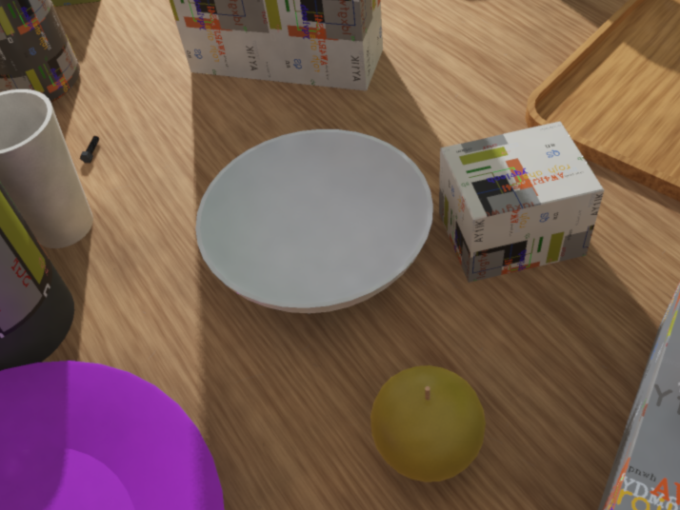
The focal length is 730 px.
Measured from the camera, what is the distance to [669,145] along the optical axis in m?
0.55

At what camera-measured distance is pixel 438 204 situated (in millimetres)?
542

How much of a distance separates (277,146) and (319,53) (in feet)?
0.38

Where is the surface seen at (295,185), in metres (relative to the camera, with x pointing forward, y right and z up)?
(0.549, -0.033, 0.052)

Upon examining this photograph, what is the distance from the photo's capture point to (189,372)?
470 millimetres

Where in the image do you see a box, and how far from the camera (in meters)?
[517,201], 0.450 meters

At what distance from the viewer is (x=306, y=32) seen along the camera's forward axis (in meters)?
0.60

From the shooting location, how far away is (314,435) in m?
0.44

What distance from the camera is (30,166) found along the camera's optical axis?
1.566 ft

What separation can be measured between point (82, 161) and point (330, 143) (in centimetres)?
21.8

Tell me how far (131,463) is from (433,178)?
29.5 cm

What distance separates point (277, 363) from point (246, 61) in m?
0.30

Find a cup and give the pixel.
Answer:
[31, 164]

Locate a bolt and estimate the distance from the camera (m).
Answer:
[90,150], 0.604 m

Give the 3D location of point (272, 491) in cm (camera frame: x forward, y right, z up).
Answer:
(41.7, -3.8, -13.4)

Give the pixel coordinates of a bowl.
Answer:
(314, 220)

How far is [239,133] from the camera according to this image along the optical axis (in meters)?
0.61

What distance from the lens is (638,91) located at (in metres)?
0.59
